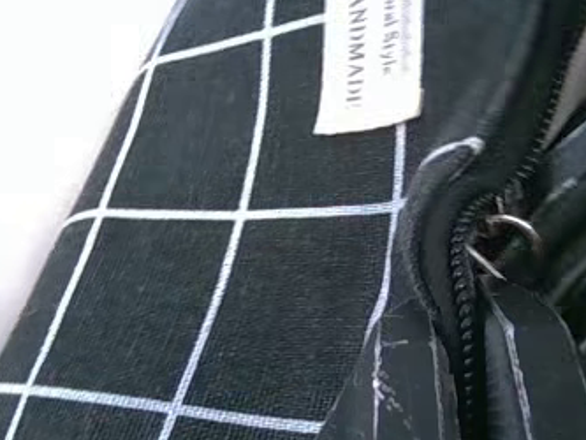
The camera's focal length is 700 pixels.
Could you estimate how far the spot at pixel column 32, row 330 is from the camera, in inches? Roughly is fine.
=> 6
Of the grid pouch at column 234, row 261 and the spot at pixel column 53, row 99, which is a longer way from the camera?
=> spot at pixel column 53, row 99
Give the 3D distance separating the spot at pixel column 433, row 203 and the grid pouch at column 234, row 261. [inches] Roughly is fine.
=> 2
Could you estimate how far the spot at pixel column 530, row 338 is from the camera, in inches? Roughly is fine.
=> 3
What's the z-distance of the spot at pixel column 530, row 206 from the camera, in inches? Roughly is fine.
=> 4
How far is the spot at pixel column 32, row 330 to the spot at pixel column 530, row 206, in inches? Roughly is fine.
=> 4
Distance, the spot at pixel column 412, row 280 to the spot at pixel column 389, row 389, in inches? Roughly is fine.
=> 1
